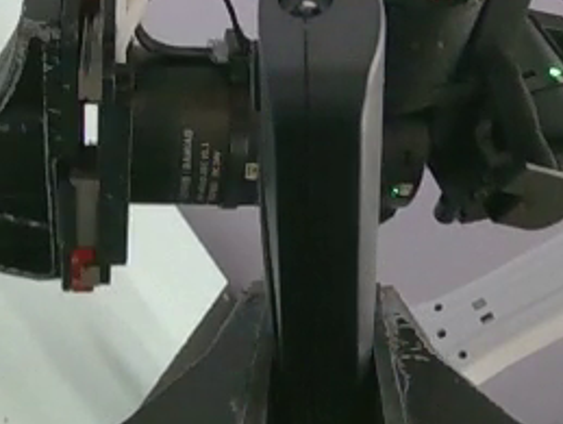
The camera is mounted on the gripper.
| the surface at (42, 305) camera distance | 527 mm |
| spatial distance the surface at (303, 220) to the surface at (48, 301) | 476 mm |
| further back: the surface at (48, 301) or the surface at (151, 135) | the surface at (48, 301) |
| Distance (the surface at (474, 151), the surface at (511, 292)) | 236 mm |
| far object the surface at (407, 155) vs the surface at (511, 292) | the surface at (511, 292) |
